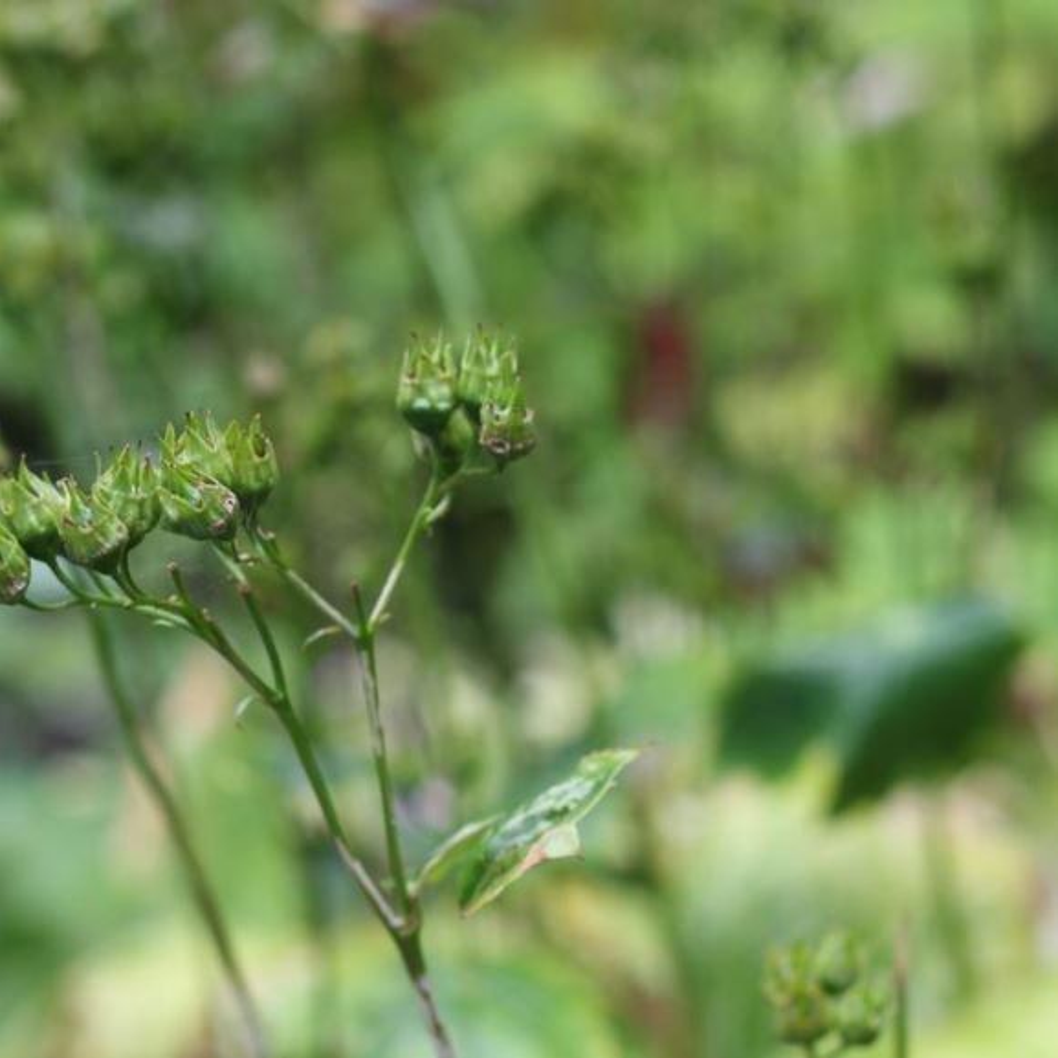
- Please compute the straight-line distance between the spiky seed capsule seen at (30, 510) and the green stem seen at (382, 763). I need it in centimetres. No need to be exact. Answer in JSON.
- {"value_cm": 4}
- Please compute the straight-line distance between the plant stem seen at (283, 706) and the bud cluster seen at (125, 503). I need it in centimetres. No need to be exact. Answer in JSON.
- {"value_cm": 2}
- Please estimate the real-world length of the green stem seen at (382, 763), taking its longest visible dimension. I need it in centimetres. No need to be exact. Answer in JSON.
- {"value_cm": 3}
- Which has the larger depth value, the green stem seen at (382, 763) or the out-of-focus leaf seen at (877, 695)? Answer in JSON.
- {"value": "out-of-focus leaf"}
